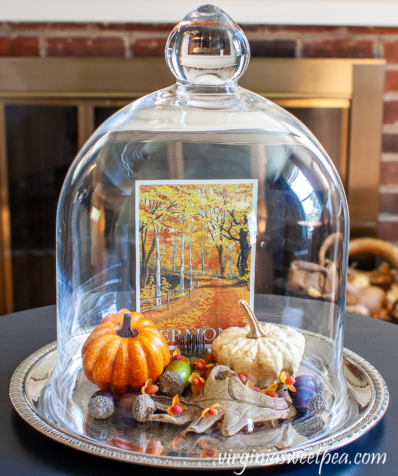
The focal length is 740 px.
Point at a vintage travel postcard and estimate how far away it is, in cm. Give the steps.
Position in the image: (195, 253)
Edge pixels: (191, 333), (199, 181)
Size in the image = √((199 − 191)² + (333 − 181)²) = 152 px
Physical size ≈ 13.4 cm
Depth = focal length × physical size / size in the image = 740 × 13.4 / 152 = 65.2 cm
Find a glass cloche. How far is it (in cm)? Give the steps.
Position in the image: (201, 265)
Edge pixels: (194, 455), (207, 5)
Size in the image = √((207 − 194)² + (455 − 5)²) = 450 px
Physical size ≈ 38.2 cm
Depth = focal length × physical size / size in the image = 740 × 38.2 / 450 = 62.8 cm
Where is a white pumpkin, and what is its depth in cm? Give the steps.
Position in the image: (259, 350)
Edge pixels: (212, 343), (302, 356)
Size in the image = √((302 − 212)² + (356 − 343)²) = 91 px
Physical size ≈ 7.4 cm
Depth = focal length × physical size / size in the image = 740 × 7.4 / 91 = 60.2 cm
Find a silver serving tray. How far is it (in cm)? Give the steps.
Position in the image: (101, 431)
Edge pixels: (15, 408), (372, 425)
Size in the image = √((372 − 15)² + (425 − 408)²) = 357 px
Physical size ≈ 26.1 cm
Depth = focal length × physical size / size in the image = 740 × 26.1 / 357 = 54.1 cm
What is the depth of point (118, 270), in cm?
64.2
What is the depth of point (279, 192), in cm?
62.5
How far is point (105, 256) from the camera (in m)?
0.635
